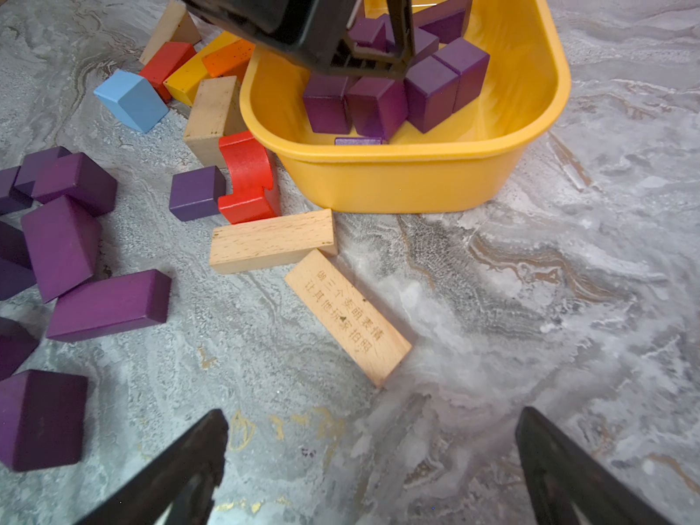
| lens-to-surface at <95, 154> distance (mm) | 257 |
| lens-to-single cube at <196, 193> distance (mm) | 202 |
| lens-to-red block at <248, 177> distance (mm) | 204 |
